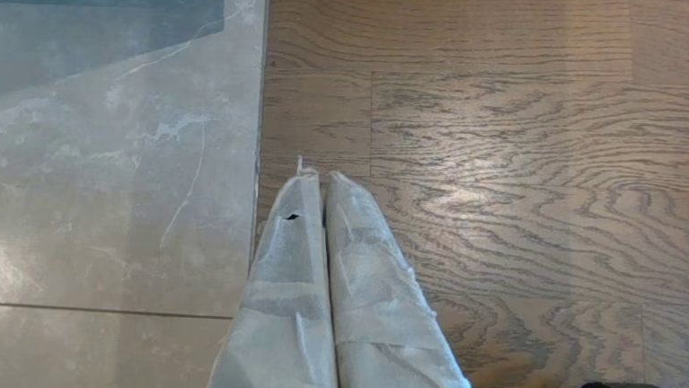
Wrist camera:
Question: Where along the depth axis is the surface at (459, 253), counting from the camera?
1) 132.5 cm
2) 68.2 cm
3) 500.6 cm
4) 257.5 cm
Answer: 2

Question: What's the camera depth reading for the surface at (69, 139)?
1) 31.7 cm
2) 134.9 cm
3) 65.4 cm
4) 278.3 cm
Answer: 3

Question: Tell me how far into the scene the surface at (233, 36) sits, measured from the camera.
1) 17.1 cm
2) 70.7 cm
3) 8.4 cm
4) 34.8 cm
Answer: 2

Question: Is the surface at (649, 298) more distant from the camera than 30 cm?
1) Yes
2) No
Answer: 1

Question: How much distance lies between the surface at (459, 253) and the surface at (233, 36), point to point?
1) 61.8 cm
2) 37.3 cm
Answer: 2

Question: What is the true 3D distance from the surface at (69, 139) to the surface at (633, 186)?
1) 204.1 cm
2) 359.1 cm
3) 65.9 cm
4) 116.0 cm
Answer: 3

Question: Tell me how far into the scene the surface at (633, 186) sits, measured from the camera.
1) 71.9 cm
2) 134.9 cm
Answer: 1

